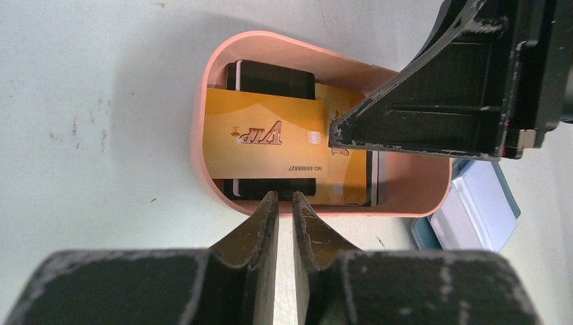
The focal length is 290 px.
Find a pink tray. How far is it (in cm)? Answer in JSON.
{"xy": [418, 174], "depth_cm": 23.1}
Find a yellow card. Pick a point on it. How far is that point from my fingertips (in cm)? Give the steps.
Where the fingertips would meet: pixel (284, 198), depth: about 14.9 cm
Yellow card: pixel (265, 142), depth: about 18.6 cm
Forward = object depth - fingertip depth = 18.6 - 14.9 = 3.7 cm
Right of the fingertips: about -1.3 cm
Down from the fingertips: about -3.1 cm
Distance = sqrt(forward^2 + right^2 + down^2) = sqrt(3.7^2 + (-1.3)^2 + (-3.1)^2) = 5.0 cm
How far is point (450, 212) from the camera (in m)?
0.26
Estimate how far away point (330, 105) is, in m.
0.21
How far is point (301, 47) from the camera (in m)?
0.17
